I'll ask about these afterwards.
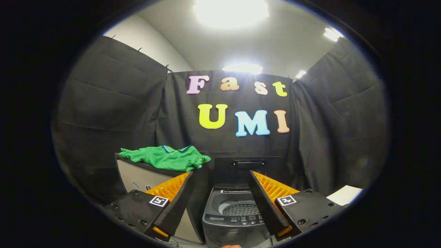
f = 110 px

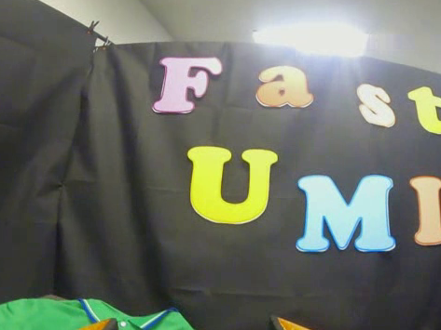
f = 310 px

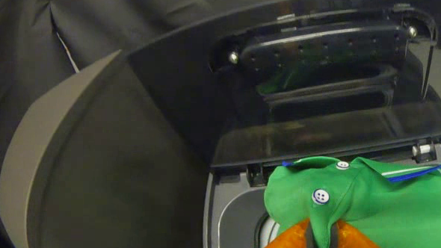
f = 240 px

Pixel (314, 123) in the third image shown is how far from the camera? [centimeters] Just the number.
25.0
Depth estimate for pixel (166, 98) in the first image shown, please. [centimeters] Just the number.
112.9
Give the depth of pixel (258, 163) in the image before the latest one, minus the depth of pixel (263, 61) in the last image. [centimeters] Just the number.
91.7
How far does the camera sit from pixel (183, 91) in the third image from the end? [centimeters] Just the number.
120.9
